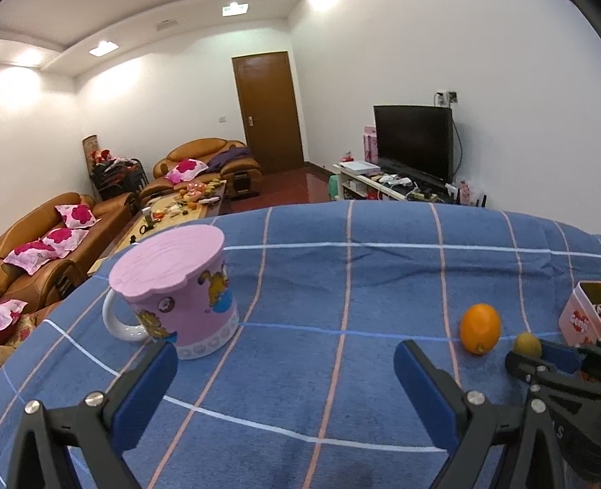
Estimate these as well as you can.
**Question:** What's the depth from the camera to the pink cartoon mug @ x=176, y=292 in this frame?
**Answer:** 0.16 m

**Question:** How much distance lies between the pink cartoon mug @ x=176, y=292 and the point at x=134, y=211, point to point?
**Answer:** 3.40 m

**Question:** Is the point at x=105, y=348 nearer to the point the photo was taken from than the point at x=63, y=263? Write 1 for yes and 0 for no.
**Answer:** 1

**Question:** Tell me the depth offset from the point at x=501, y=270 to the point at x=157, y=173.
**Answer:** 3.05 m

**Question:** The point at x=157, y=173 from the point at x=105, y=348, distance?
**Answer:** 3.75 m

